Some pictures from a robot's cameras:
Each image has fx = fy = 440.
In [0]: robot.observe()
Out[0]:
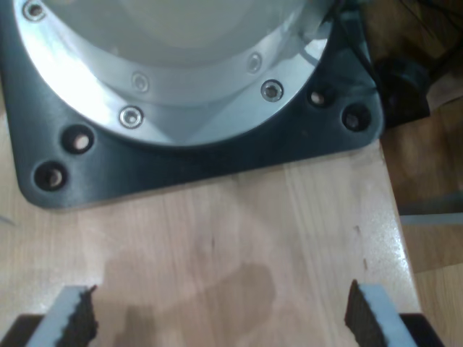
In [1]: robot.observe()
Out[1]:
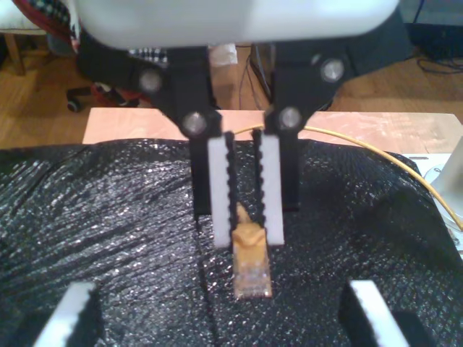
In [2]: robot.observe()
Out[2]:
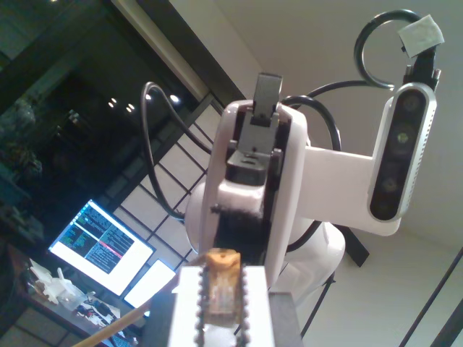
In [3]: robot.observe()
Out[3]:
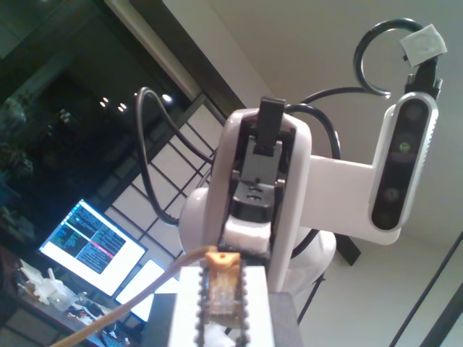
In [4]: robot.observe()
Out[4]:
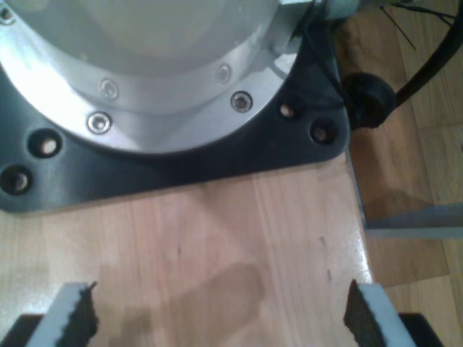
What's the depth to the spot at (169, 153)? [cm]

The camera is 16.1 centimeters from the spot at (169, 153).

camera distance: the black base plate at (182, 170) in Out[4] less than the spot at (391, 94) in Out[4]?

Yes.

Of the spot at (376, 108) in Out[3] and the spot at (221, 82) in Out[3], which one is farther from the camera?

the spot at (221, 82) in Out[3]

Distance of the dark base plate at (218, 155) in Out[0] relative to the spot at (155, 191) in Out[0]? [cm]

Around 3.3 centimeters.

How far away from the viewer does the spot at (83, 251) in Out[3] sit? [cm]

Maybe 276.8 centimeters.

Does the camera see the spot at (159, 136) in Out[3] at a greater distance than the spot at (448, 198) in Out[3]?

Yes.

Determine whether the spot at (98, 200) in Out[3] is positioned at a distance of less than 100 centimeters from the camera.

No.

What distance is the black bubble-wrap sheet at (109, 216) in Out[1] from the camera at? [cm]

I'd say 45.2 centimeters.

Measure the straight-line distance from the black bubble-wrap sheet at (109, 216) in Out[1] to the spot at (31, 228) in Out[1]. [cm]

Around 7.5 centimeters, point to point.

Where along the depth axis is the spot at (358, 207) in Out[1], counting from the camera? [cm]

Somewhere near 48.7 centimeters.

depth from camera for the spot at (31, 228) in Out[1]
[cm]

I'd say 44.0 centimeters.

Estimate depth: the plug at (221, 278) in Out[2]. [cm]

Estimated at 13.4 centimeters.

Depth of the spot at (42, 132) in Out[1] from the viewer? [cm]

Looks like 170.3 centimeters.

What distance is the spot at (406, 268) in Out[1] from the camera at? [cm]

It's about 43.7 centimeters away.

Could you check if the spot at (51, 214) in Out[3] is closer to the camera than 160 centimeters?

No.

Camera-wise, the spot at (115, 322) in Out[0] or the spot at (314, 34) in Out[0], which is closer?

The spot at (314, 34) in Out[0], it seems.

